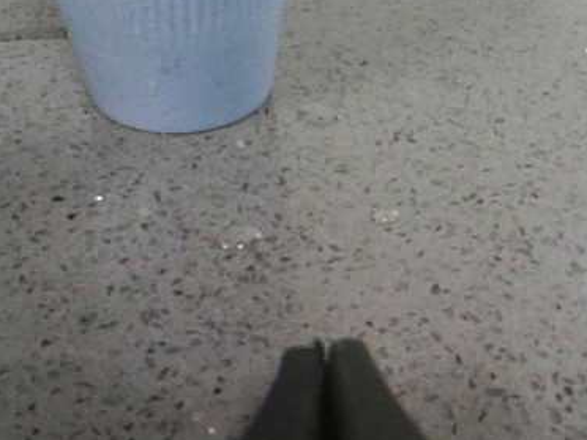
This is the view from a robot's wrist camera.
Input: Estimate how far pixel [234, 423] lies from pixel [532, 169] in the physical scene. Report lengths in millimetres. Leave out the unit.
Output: 117
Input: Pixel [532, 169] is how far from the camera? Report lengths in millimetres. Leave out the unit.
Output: 219
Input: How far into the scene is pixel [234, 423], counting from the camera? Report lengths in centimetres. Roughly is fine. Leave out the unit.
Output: 15
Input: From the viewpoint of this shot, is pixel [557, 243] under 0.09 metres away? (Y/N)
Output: N
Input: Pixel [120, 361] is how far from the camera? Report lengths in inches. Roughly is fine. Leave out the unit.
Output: 6
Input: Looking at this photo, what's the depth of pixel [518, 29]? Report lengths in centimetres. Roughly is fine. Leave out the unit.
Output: 29
